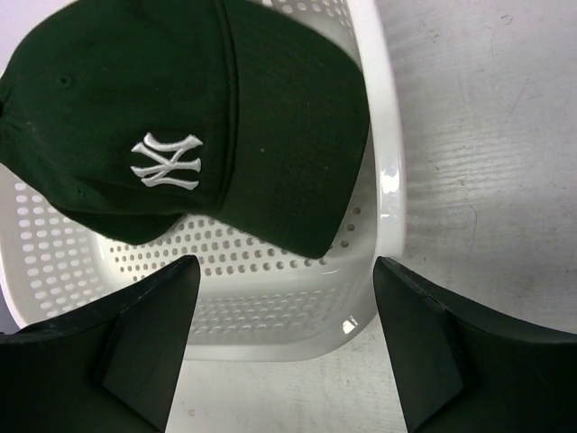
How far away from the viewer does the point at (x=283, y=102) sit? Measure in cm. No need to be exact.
About 16 cm from the camera.
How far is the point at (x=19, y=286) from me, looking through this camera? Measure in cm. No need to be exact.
Roughly 31 cm.
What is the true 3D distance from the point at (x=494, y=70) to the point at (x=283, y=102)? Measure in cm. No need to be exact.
roughly 14 cm
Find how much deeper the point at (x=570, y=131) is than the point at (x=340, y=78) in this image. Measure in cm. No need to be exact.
I'd say 4 cm.
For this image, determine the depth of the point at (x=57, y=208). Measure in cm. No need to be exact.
24 cm from the camera.
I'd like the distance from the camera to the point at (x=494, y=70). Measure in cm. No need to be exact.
That's 21 cm.
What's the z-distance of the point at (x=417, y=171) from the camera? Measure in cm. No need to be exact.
23 cm.
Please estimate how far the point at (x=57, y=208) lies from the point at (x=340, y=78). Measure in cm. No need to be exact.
About 21 cm apart.
